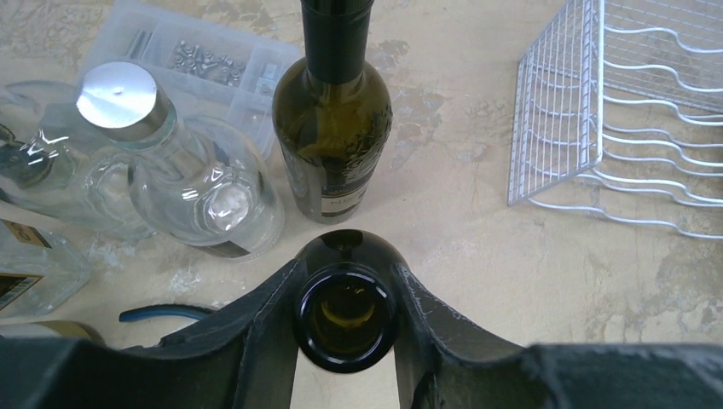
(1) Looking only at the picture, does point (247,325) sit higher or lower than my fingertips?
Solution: lower
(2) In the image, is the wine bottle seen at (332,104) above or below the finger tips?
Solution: above
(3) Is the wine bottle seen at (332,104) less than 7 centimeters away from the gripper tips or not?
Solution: nope
